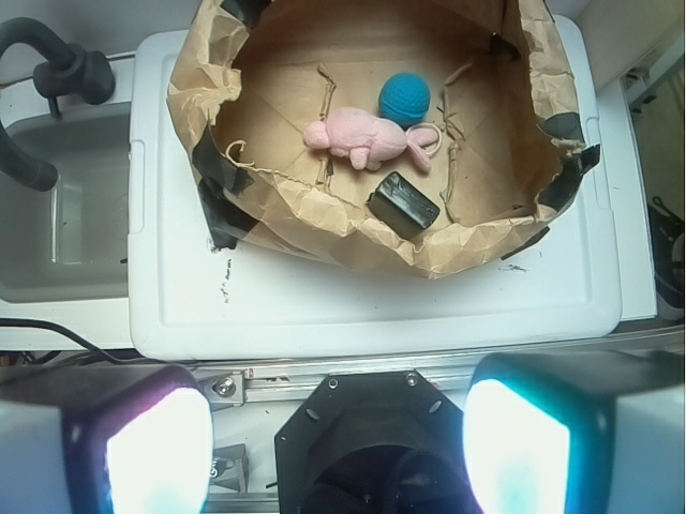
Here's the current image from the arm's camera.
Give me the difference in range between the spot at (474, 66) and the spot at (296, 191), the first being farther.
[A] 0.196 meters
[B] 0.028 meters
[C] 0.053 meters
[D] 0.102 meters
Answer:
[D]
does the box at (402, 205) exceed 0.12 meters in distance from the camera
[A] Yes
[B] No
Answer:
[A]
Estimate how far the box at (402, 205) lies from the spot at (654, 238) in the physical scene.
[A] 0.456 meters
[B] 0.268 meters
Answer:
[B]
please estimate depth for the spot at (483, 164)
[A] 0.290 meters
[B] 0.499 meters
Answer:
[A]
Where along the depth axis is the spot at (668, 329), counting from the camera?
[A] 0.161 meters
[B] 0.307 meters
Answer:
[B]
